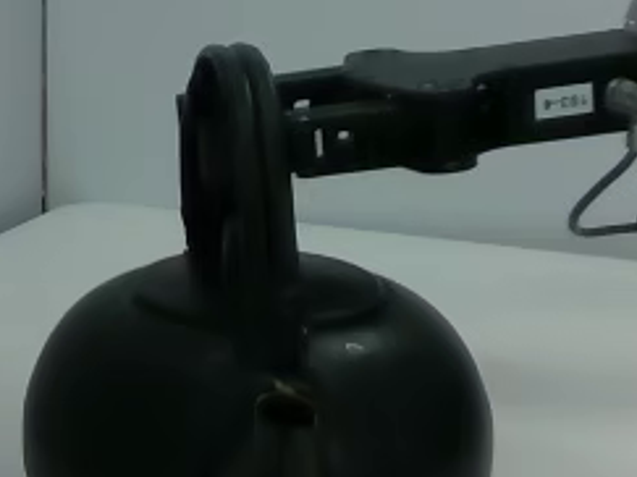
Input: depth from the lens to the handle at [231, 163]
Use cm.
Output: 41.7cm
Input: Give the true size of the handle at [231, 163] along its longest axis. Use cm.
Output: 7.7cm
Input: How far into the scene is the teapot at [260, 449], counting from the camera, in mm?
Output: 402mm
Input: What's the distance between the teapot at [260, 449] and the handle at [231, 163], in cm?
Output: 7.4cm
